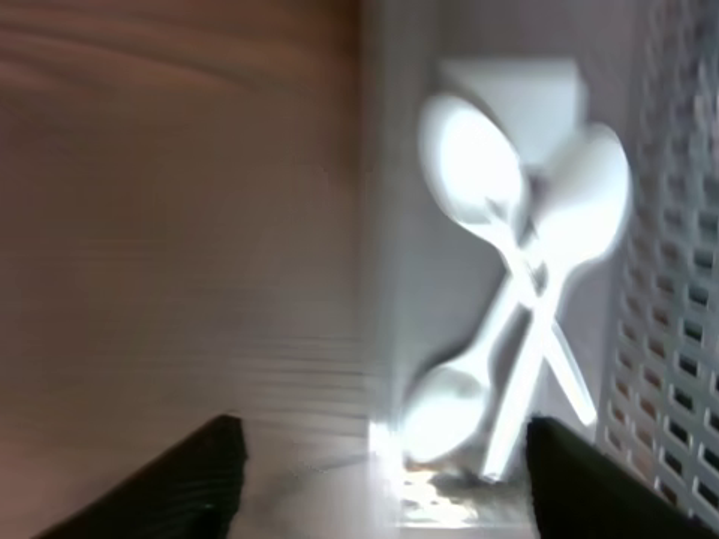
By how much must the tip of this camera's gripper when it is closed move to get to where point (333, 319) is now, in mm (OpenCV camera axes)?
(-16, -9, 144)

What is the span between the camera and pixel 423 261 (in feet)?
0.760

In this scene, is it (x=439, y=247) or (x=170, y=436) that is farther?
(x=170, y=436)

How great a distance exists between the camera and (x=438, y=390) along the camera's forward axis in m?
0.244

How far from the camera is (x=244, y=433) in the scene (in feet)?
0.825

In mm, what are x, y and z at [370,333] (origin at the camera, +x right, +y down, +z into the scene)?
(6, 31, 240)

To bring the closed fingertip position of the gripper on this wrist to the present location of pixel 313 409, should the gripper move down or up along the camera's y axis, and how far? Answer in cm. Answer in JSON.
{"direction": "down", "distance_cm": 3.7}

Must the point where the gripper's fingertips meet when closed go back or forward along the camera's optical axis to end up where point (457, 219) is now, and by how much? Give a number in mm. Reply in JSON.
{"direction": "forward", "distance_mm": 130}

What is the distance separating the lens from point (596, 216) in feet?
0.733

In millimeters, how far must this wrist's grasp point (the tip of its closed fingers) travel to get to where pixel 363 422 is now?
161

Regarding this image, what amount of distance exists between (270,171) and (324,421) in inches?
5.01

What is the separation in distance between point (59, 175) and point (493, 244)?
20.4cm

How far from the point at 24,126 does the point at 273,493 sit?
214mm

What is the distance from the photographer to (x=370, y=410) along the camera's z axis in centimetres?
24.8

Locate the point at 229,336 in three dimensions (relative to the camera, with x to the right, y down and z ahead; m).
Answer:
(-0.063, 0.033, 0.242)

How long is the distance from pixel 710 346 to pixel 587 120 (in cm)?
10.9

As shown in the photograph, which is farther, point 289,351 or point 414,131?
point 289,351

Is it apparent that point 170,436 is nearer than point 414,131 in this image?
No

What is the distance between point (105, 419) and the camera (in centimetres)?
25.2

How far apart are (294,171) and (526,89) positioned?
11.1 centimetres

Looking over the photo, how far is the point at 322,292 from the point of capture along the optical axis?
236mm

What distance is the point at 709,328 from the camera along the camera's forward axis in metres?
0.182

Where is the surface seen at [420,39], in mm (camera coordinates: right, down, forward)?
(27, -101, 212)

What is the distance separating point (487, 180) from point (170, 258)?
0.503ft

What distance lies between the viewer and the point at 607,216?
223mm
